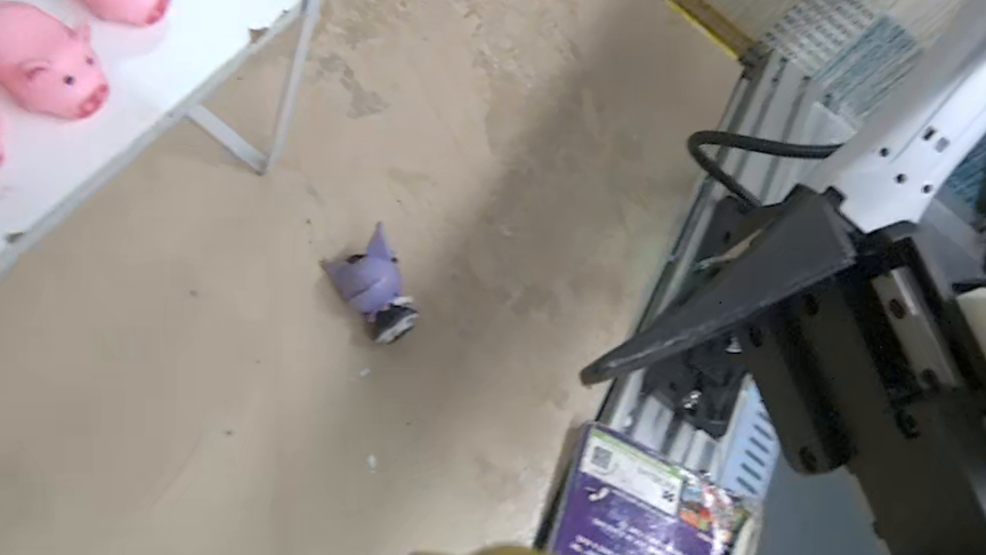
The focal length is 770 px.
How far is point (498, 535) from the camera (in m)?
0.47
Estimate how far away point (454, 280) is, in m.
0.53
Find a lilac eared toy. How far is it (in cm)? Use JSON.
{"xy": [364, 280], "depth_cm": 46.6}
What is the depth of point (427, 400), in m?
0.48
